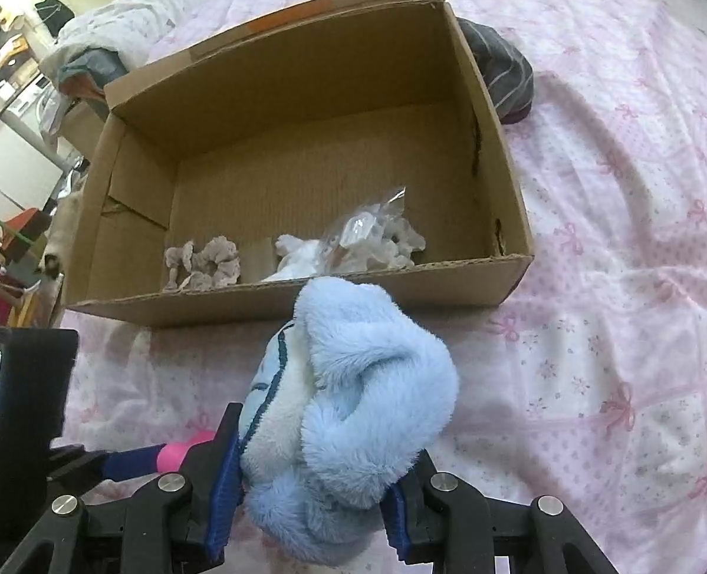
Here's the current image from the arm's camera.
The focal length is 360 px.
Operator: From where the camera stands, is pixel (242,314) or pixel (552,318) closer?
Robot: pixel (552,318)
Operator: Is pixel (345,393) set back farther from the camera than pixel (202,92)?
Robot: No.
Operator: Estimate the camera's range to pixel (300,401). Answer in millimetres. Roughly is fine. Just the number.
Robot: 91
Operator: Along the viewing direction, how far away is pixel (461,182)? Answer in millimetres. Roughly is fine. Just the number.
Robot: 251
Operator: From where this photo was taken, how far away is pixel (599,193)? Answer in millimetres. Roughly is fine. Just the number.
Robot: 229
